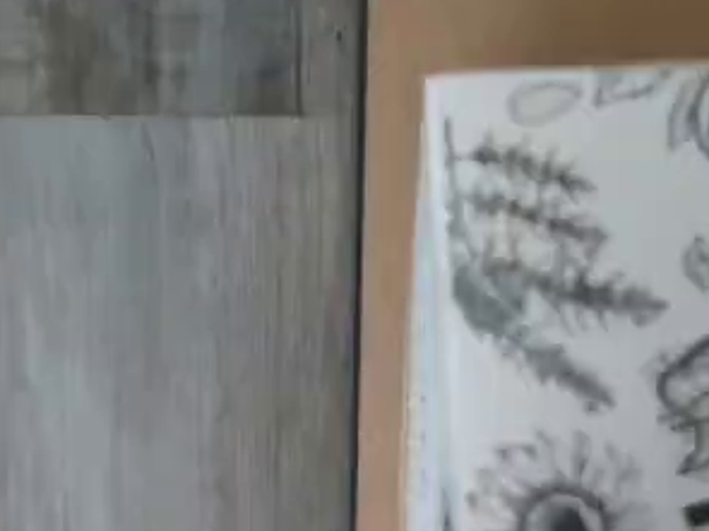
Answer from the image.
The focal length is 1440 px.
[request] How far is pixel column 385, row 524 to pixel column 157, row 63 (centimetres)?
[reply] Between pixel column 385, row 524 and pixel column 157, row 63, the distance is 13.8 centimetres.
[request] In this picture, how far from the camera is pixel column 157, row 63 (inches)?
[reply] In camera coordinates, pixel column 157, row 63 has a depth of 14.8 inches.
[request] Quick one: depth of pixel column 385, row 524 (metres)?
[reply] Pixel column 385, row 524 appears at a camera distance of 0.311 metres.
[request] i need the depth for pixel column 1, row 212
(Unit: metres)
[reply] In this image, the depth of pixel column 1, row 212 is roughly 0.379 metres.
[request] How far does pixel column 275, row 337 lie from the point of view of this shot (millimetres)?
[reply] From where the picture was taken, pixel column 275, row 337 is about 382 millimetres away.
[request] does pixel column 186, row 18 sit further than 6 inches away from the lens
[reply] yes
